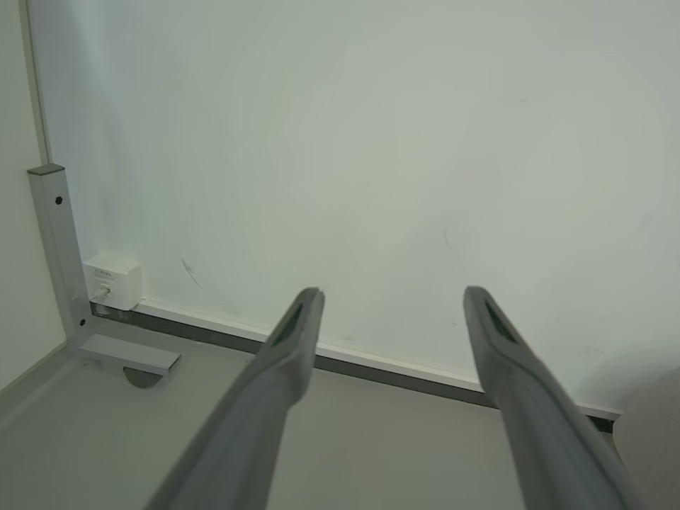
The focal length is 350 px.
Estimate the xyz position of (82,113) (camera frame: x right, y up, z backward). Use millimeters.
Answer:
(-432, 238, -628)

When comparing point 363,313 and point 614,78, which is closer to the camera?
point 614,78

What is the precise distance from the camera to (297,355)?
0.285 ft

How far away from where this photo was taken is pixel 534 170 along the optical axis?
0.520 meters

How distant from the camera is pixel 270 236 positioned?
0.657 meters

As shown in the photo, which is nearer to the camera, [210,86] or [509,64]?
[509,64]

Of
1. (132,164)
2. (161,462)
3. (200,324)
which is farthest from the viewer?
(200,324)

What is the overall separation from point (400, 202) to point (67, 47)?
1.922 feet

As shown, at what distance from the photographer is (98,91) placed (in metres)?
0.607

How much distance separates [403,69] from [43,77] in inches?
23.35

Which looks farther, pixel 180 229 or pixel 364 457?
pixel 180 229

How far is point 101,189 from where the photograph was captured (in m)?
0.681

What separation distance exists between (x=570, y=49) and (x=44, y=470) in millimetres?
965

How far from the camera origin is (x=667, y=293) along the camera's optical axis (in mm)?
549

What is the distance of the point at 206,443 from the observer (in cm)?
6.4

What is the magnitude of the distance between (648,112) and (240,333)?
822 millimetres

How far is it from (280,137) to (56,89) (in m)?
0.387

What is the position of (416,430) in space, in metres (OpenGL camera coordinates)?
(0.153, -0.351, -0.660)

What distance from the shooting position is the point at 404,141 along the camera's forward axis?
54.5cm

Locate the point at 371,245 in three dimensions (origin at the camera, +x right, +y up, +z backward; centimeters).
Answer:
(5.8, 1.7, -62.7)

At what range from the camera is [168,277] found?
738 millimetres

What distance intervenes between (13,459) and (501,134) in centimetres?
87.6

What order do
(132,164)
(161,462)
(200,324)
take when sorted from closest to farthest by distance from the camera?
1. (161,462)
2. (132,164)
3. (200,324)
